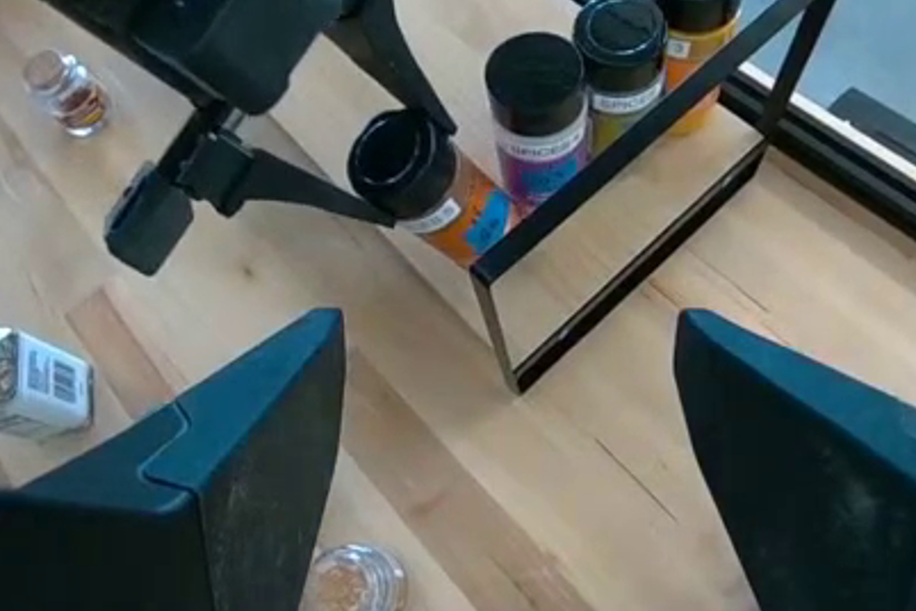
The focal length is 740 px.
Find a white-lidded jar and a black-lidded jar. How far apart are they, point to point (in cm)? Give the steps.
White-lidded jar: pixel (3, 381), depth ≈ 38.6 cm
Black-lidded jar: pixel (620, 28), depth ≈ 33.9 cm
Gap across the image ≈ 35.9 cm
Depth gap = 38.6 − 33.9 = 4.7 cm
Total distance = √(gap across the image² + depth gap²) = √(35.9² + 4.7²) = 36.2 cm
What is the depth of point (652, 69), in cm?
33.8
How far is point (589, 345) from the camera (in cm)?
42.8
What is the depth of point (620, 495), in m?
0.389
